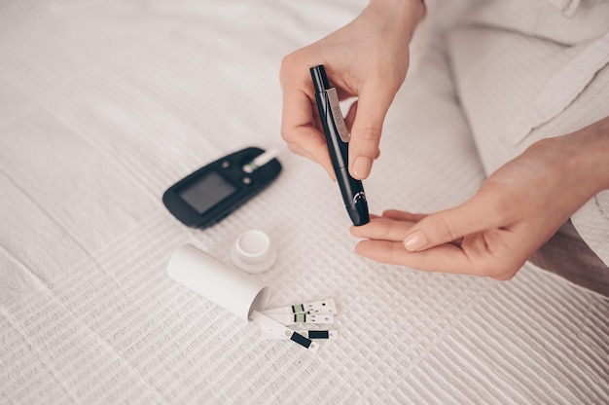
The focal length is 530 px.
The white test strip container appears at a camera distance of 29 centimeters.
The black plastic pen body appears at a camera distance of 31 centimeters.
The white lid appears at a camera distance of 31 centimeters.
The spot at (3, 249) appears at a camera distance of 31 centimeters.
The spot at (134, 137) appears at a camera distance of 38 centimeters.
